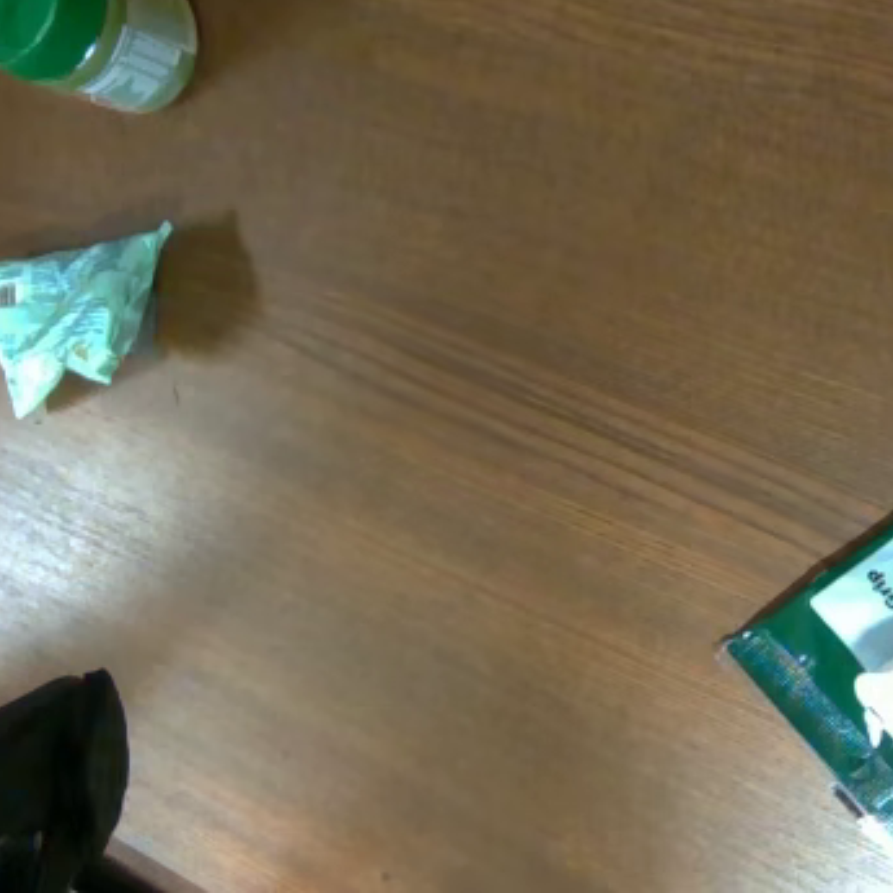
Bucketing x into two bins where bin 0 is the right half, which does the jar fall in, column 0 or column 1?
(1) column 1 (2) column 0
1
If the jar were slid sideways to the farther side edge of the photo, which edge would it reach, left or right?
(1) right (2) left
1
